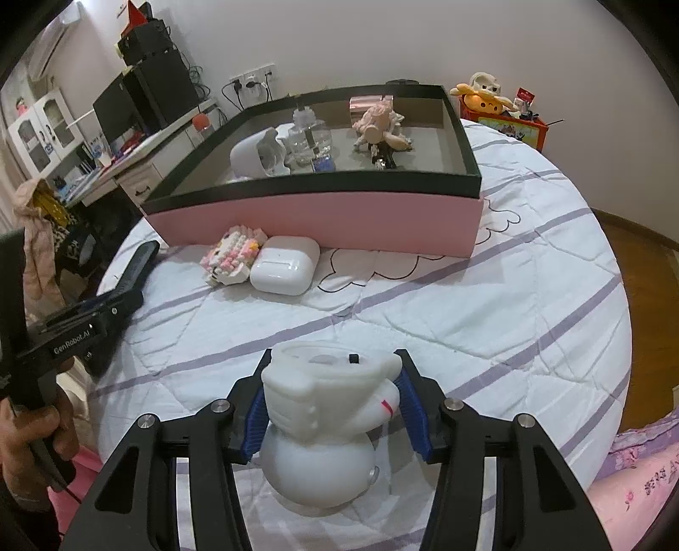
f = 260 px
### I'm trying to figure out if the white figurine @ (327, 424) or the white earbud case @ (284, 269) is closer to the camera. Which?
the white figurine

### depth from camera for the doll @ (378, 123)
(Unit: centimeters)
about 19.5 centimeters

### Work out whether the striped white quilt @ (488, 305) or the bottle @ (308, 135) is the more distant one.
the bottle

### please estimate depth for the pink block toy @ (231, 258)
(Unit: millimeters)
about 163 millimeters

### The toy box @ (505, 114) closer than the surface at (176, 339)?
no

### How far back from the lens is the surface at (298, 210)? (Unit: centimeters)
about 15.7 centimeters

